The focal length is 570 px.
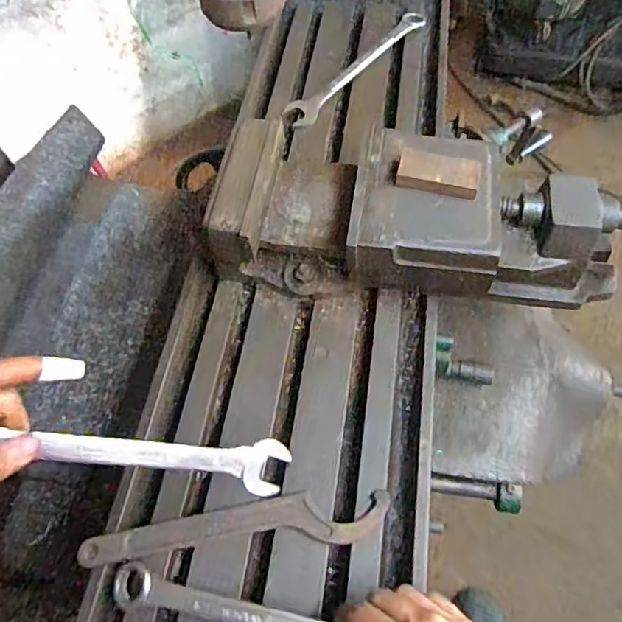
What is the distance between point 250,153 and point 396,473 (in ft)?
1.07

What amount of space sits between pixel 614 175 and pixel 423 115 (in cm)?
131.5

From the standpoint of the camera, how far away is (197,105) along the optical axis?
5.998 ft

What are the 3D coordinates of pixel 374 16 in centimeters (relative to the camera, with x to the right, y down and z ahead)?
(9.6, -44.5, 80.5)

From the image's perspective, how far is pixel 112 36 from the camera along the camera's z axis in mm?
1539

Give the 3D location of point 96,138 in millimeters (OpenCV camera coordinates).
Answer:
(-308, -252, 796)

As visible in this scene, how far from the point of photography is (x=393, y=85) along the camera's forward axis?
0.74 m

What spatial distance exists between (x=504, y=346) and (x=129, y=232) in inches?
21.63

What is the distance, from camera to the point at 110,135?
1.74m

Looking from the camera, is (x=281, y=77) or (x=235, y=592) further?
(x=281, y=77)

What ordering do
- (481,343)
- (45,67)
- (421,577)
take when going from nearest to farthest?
(421,577) → (481,343) → (45,67)

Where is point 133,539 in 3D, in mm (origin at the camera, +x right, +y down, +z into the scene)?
(-143, 178, 495)

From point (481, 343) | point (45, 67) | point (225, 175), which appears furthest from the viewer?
point (45, 67)

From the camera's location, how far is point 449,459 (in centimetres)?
68.2

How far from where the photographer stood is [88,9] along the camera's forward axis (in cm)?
144.0

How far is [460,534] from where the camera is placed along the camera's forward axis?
137.3 cm

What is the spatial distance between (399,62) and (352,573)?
0.62 m

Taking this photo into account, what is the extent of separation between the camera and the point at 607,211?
0.49m

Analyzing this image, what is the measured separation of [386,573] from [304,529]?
0.255ft

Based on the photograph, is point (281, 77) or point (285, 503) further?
point (281, 77)

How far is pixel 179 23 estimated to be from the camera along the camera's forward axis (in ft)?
5.27

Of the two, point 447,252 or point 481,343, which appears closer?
point 447,252

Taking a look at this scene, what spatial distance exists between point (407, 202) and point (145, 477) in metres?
0.34
